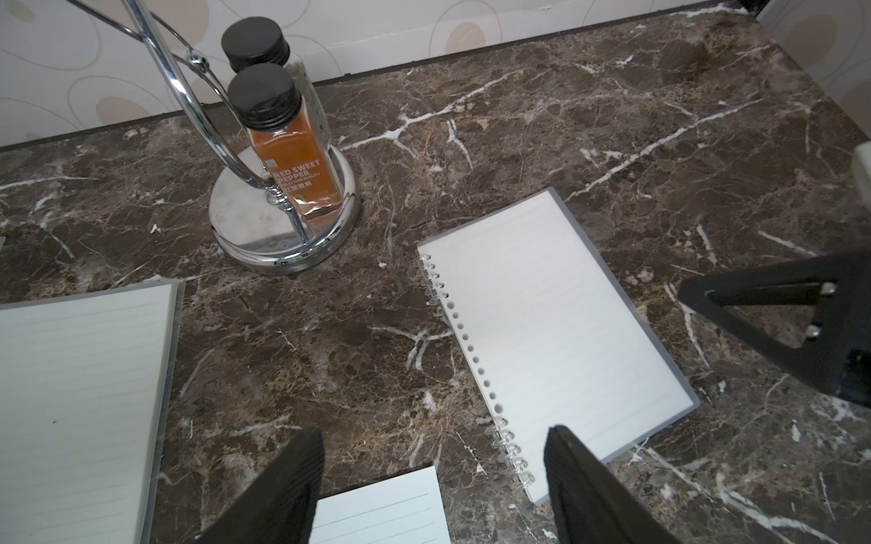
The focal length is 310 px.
Would you mind estimating how wide the small notebook near (570, 361) is?

Best guess: 152 millimetres.

Need depth of the chrome stand near (264, 235) from the camera.

279 millimetres, roughly.

Which one is deeper in the image, the small notebook near (570, 361) or the lined page near (394, 511)?

I think the small notebook.

